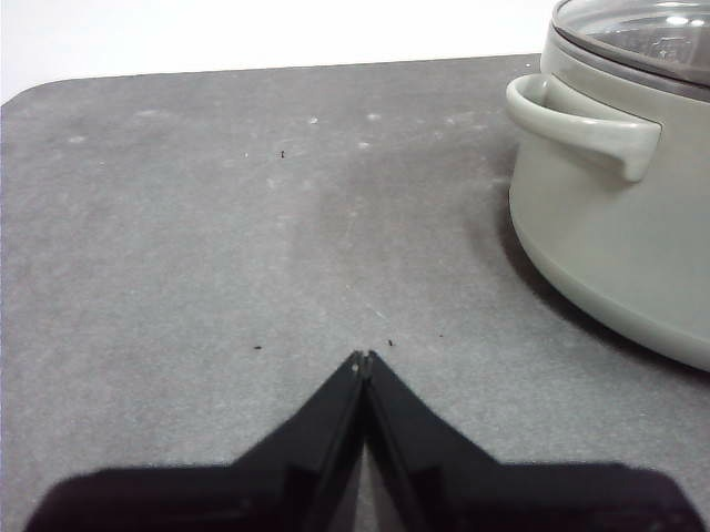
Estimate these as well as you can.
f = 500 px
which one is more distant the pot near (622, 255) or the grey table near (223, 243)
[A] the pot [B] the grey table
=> [B] the grey table
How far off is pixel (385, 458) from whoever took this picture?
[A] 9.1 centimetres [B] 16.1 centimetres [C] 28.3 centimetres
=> [A] 9.1 centimetres
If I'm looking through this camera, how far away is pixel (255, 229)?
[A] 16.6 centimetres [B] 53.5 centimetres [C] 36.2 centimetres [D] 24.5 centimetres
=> [C] 36.2 centimetres
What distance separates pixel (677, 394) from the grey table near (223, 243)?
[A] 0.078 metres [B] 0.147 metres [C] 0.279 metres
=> [C] 0.279 metres
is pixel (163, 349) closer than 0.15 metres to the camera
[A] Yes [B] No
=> [B] No
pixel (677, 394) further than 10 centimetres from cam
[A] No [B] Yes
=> [B] Yes
